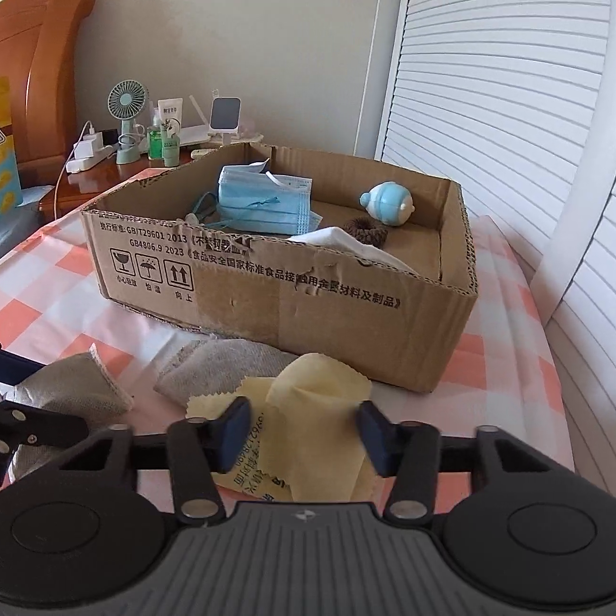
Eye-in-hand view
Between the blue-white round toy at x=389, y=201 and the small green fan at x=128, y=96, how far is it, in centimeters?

71.7

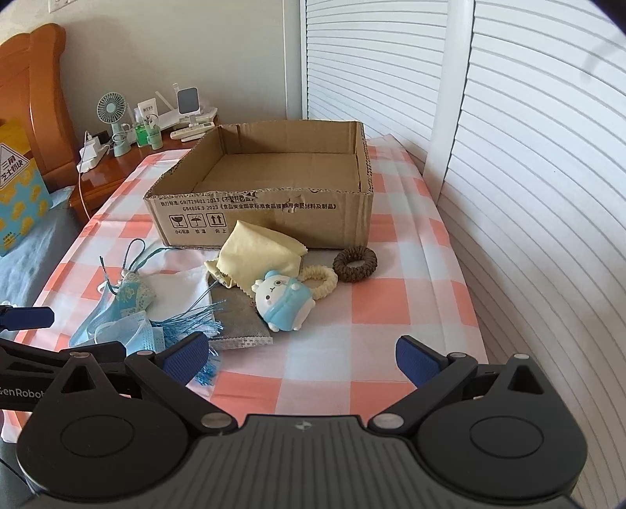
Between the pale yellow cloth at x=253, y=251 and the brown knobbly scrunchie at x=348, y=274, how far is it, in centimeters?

9.7

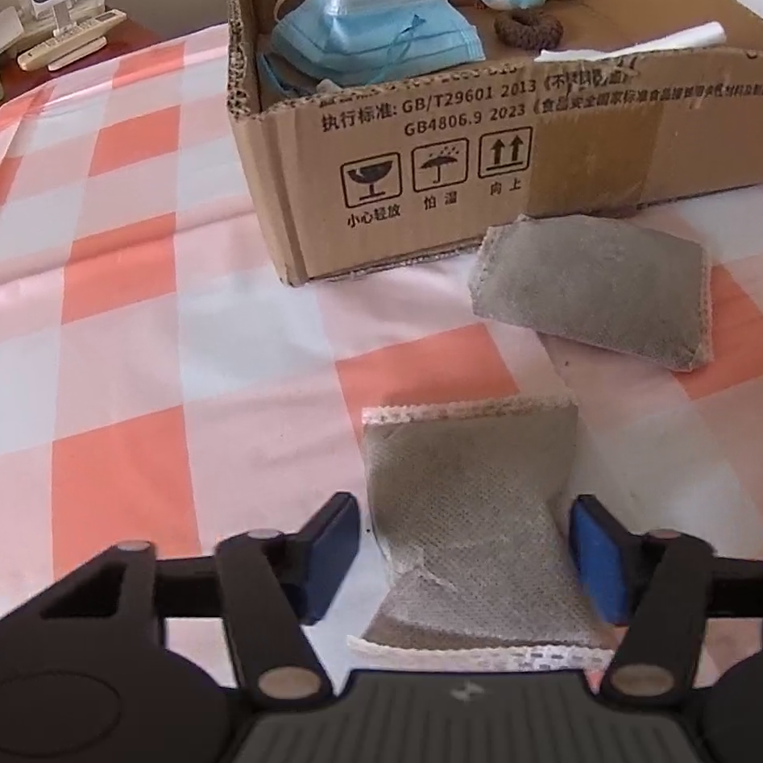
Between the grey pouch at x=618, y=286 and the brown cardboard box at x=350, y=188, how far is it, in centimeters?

10.0

